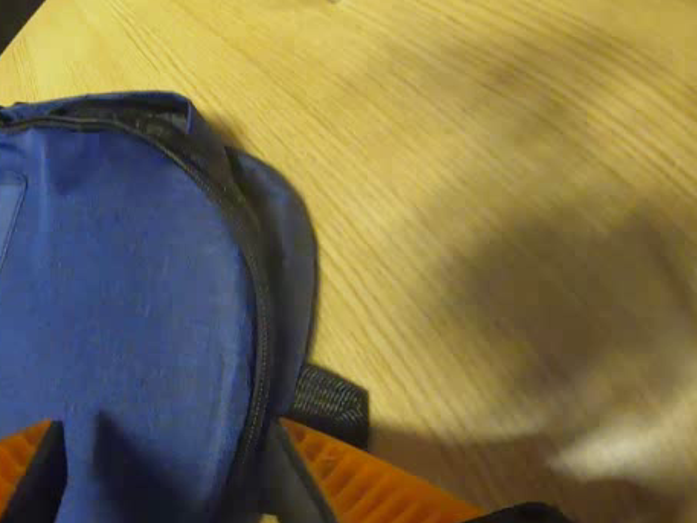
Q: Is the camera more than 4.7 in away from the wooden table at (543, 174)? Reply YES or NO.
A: YES
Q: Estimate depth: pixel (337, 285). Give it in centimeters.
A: Looks like 22.2 cm.
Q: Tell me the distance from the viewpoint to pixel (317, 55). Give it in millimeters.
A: Looks like 261 mm.
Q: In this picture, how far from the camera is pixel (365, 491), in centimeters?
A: 10.8 cm, roughly.
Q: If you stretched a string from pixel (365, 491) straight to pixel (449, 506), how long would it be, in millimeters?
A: ~22 mm
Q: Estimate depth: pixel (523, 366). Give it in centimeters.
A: Its depth is about 18.4 cm.
